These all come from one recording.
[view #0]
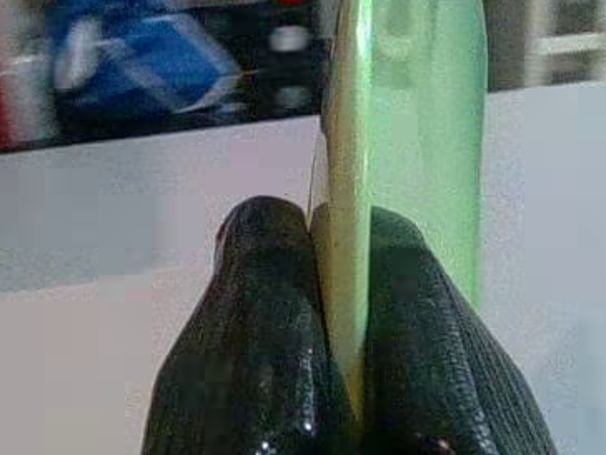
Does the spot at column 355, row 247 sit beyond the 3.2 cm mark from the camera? yes
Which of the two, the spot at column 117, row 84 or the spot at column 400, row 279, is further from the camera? spot at column 117, row 84
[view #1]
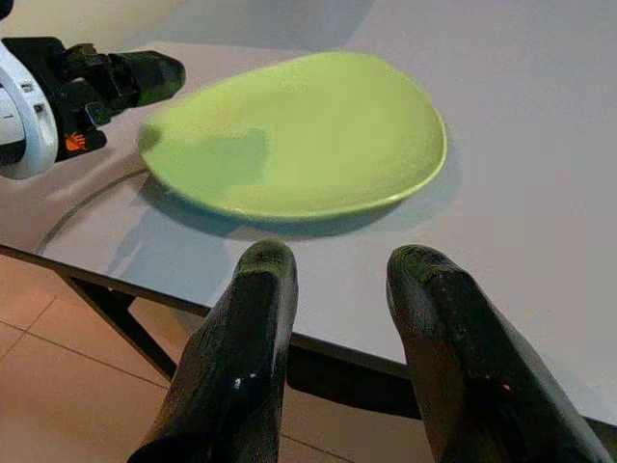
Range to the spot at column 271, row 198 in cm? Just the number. 25.0
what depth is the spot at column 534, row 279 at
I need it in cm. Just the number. 18.9
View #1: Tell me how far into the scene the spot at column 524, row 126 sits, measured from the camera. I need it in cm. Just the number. 26.7
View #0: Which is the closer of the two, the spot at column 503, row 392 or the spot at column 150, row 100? spot at column 503, row 392
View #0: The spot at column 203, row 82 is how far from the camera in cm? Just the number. 97.4
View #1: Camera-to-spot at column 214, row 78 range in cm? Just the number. 37.6
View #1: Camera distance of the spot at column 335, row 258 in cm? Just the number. 21.0
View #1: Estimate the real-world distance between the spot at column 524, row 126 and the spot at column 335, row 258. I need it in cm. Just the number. 16.8
